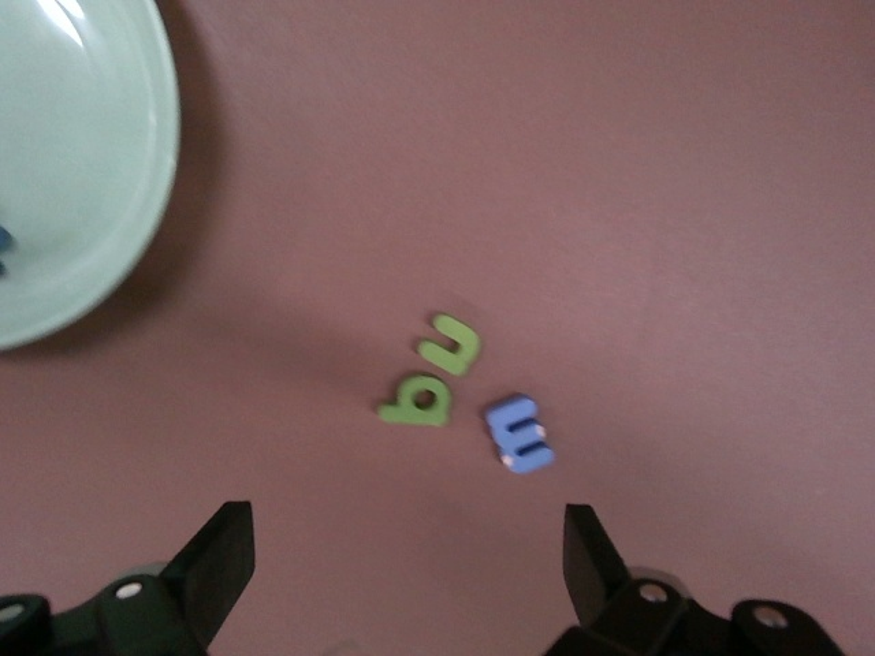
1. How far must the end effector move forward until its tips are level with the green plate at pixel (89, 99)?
The approach-axis offset between the TCP and the green plate at pixel (89, 99) is 62 millimeters.
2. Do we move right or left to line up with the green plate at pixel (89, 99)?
Compared with the jaws, the green plate at pixel (89, 99) is off to the left.
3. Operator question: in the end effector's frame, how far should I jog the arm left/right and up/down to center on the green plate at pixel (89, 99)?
To line the gripper up with the green plate at pixel (89, 99) in its own frame, it should move 133 millimeters to the left and 153 millimeters up.
